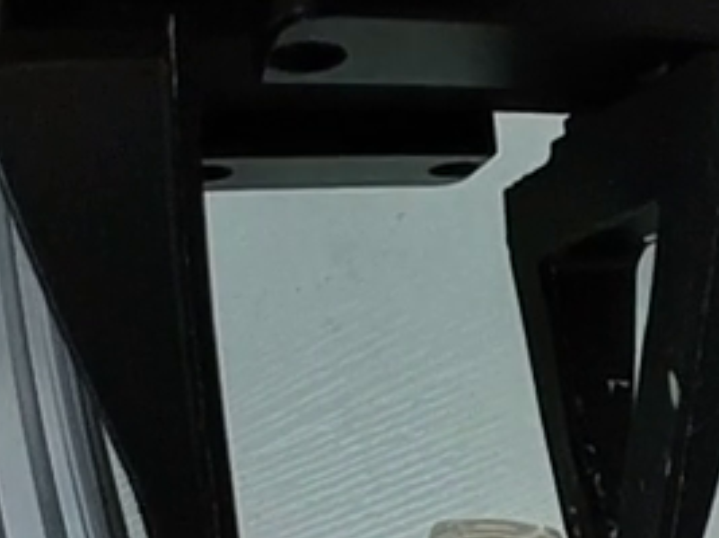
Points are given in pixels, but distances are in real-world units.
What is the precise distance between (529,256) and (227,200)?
21.5cm

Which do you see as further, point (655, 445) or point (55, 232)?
point (655, 445)

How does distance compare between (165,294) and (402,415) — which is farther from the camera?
(402,415)

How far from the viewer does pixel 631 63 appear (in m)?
0.109

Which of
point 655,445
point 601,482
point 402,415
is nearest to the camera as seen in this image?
point 655,445

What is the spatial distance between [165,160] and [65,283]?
16 millimetres

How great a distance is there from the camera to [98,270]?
9.0 cm

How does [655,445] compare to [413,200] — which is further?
[413,200]

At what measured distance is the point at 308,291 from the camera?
1.062 feet

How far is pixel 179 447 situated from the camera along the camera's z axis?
9.4cm

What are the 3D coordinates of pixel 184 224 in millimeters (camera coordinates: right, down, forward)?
(-17, -4, 92)

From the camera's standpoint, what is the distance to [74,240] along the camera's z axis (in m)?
0.089

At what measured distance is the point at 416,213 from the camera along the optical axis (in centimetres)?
31.7

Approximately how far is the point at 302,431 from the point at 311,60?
221mm

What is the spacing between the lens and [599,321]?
14.6 cm

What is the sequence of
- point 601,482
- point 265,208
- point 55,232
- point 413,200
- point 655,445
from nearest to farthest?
point 55,232 < point 655,445 < point 601,482 < point 413,200 < point 265,208

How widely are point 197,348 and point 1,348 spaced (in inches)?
11.62

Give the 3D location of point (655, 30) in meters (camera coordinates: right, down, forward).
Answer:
(0.034, -0.028, 0.101)

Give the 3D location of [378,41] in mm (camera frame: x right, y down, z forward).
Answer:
(2, -24, 98)

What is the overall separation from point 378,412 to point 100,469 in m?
0.109

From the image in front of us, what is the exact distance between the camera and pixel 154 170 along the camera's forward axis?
0.294 feet

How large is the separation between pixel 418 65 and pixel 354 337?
0.213 m

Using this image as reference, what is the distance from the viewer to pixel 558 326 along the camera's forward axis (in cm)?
14.5
